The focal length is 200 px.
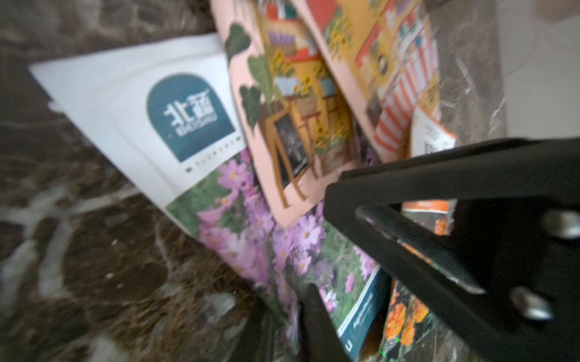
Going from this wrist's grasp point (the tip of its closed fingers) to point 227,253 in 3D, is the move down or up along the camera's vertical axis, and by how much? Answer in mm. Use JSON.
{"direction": "up", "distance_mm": 22}

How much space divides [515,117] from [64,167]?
59.3cm

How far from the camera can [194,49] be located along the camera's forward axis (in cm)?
7.6

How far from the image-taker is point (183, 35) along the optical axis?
0.262 feet

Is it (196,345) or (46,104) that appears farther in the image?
(196,345)

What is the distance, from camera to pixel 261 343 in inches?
2.45

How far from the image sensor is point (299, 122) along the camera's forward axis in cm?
9.3

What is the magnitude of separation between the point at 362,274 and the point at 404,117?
0.10 meters

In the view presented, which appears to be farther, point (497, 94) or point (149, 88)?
point (497, 94)

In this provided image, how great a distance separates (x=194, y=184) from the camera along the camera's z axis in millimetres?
77

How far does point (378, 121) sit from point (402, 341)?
0.16 m

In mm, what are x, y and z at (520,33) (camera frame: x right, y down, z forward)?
(389, -230, 338)

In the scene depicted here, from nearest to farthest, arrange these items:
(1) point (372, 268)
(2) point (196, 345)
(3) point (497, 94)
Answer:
(2) point (196, 345), (1) point (372, 268), (3) point (497, 94)

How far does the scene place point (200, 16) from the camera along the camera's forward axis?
0.08m

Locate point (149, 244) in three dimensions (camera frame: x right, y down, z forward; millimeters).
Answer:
(-50, 22, 74)

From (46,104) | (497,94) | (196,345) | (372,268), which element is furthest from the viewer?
(497,94)

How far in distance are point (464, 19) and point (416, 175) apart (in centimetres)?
29.2

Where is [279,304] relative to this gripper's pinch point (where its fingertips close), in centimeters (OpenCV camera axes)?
(-0.3, -0.1, -0.9)

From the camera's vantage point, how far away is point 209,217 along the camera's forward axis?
0.08 meters

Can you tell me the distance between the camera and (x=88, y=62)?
6.1 centimetres

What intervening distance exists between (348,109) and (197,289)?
0.11m

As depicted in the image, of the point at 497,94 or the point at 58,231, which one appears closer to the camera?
the point at 58,231

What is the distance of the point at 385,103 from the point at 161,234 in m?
0.14

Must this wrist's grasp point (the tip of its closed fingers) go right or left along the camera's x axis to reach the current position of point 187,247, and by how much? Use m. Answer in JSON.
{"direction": "left", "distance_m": 0.040}

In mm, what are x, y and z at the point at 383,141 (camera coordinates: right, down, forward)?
(59, -23, 124)

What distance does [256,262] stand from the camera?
86mm

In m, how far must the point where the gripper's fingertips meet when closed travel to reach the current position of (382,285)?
0.09
